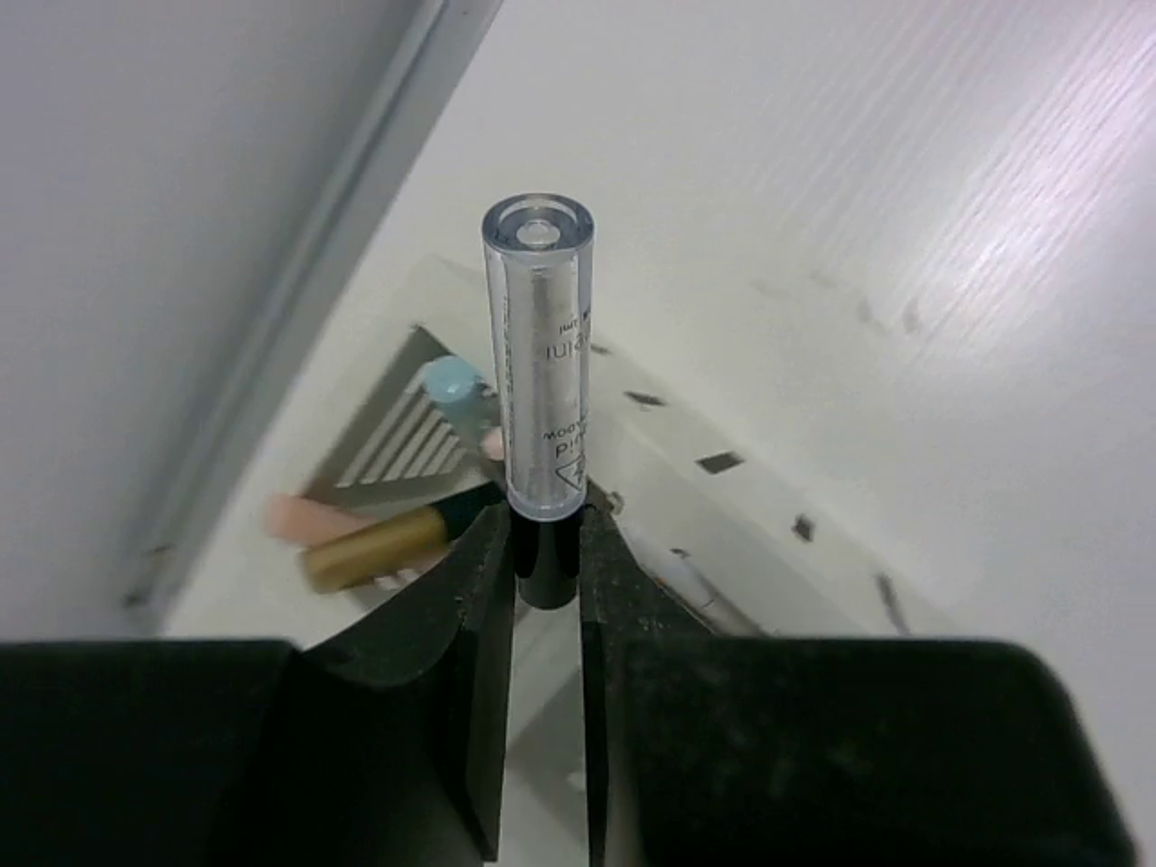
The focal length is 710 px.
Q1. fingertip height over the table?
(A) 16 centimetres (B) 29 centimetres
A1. A

